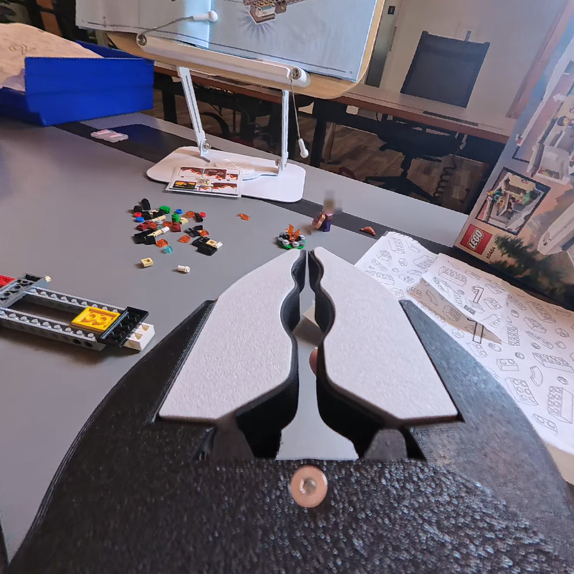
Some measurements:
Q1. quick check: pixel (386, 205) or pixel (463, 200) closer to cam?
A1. Weighing pixel (386, 205) against pixel (463, 200) for camera distance, the nearer is pixel (386, 205).

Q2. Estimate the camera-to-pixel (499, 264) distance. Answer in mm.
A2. In camera coordinates, pixel (499, 264) has a depth of 360mm.

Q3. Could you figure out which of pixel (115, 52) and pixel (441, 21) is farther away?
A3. Of pixel (115, 52) and pixel (441, 21), the one sitting further away is pixel (441, 21).

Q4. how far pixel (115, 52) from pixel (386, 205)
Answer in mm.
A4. The 3D distance between pixel (115, 52) and pixel (386, 205) comes to 705mm.

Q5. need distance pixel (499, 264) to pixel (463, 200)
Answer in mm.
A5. Taking depth into account, pixel (499, 264) and pixel (463, 200) are 2549mm apart.

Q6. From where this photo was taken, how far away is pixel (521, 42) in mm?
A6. Pixel (521, 42) has a depth from the camera of 3998mm.

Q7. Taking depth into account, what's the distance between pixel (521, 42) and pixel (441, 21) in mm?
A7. The estimated distance from pixel (441, 21) to pixel (521, 42) is 1240mm.

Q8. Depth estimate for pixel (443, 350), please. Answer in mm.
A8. The distance from the camera to pixel (443, 350) is 77mm.

